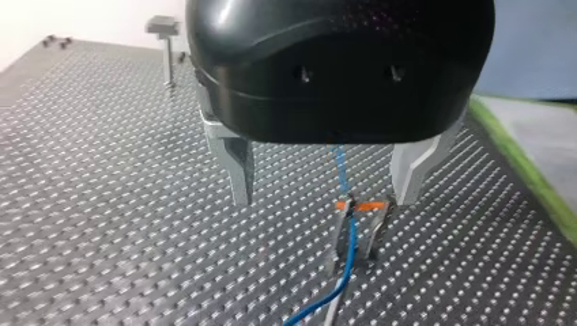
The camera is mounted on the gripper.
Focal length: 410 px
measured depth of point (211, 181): 50 cm
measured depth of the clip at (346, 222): 25 cm
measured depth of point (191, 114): 63 cm
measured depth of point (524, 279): 44 cm
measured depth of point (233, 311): 36 cm
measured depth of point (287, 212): 47 cm
